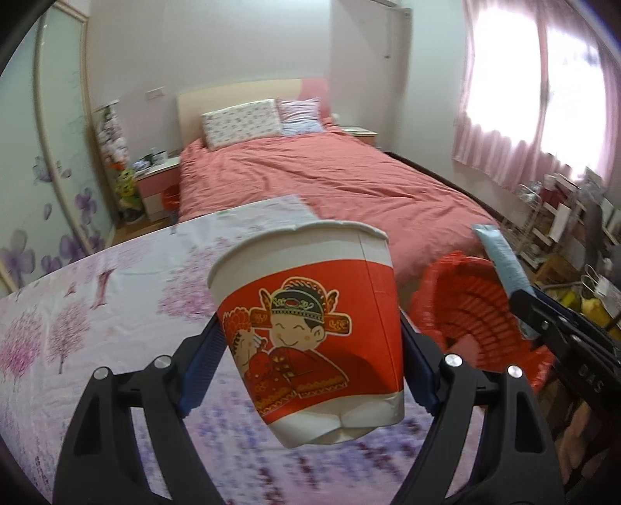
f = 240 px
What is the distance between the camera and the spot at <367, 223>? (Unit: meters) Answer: About 0.892 m.
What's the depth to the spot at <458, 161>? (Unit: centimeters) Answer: About 209.2 cm.
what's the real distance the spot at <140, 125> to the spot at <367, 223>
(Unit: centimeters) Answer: About 212.6 cm.
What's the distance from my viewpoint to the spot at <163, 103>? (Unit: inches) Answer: About 59.8 in.
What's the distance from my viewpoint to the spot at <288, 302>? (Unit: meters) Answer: About 0.080 m.
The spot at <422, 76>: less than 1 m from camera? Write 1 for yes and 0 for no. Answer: 0
